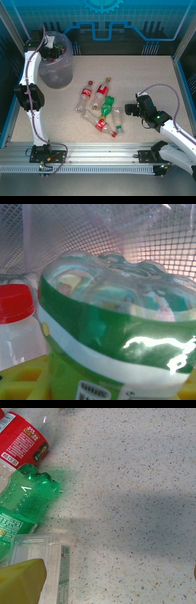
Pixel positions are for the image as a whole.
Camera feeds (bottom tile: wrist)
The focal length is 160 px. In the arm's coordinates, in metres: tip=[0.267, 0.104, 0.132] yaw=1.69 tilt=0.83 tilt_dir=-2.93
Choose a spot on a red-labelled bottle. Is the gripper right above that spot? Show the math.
Red-labelled bottle: pixel (16, 442)
Going straight down, the gripper lands at: (128, 567)
Error right in the picture ≈ -0.147 m
Error up in the picture ≈ 0.160 m
Picture right, in the arm's axes = (cos(yaw), sin(yaw)) = (cos(1.69), sin(1.69)) = (-0.119, 0.993)
Picture up, in the arm's axes = (-sin(yaw), cos(yaw)) = (-0.993, -0.119)
Move = error right * picture right + error up * picture up = -0.147 * (-0.119, 0.993) + 0.160 * (-0.993, -0.119) = (-0.141, -0.165) m
Goal = tip + move = (0.267, 0.104) + (-0.141, -0.165) = (0.126, -0.061) m
Distance to move = sqrt((-0.141)^2 + (-0.165)^2) = 0.217 m
Lined up (within 0.02 m)? 0.217 >= 0.02, so no
